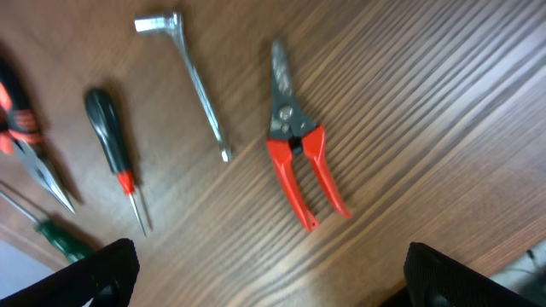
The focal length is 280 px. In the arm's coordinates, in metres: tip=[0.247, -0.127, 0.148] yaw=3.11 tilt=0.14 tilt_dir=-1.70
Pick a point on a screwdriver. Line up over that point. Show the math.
Screwdriver: at (101, 113)
Where the gripper would land: (269, 142)
Gap right in the image ≈ -0.139 m
Gap up in the image ≈ 0.026 m
Image right, in the arm's axes = (cos(yaw), sin(yaw)) = (cos(3.11), sin(3.11)) = (-1.000, 0.032)
Image up, in the arm's axes = (-sin(yaw), cos(yaw)) = (-0.032, -1.000)
Move = gap right × image right + gap up × image up = -0.139 × (-1.000, 0.032) + 0.026 × (-0.032, -1.000) = (0.138, -0.030) m
Target = tip + move = (0.247, -0.127) + (0.138, -0.030) = (0.385, -0.157) m
Length of the move = √(0.138² + (-0.030)²) = 0.141 m
Lined up already (within 0.02 m)? 0.141 ≥ 0.02, so no
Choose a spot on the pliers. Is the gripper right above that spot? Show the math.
Pliers: at (296, 135)
Where the gripper would land: (269, 142)
Gap right in the image ≈ 0.023 m
Gap up in the image ≈ 0.008 m
Image right, in the arm's axes = (cos(yaw), sin(yaw)) = (cos(3.11), sin(3.11)) = (-1.000, 0.032)
Image up, in the arm's axes = (-sin(yaw), cos(yaw)) = (-0.032, -1.000)
Move = gap right × image right + gap up × image up = 0.023 × (-1.000, 0.032) + 0.008 × (-0.032, -1.000) = (-0.023, -0.007) m
Target = tip + move = (0.247, -0.127) + (-0.023, -0.007) = (0.224, -0.134) m
Length of the move = √((-0.023)² + (-0.007)²) = 0.024 m
Lined up (within 0.02 m)? 0.024 ≥ 0.02, so no
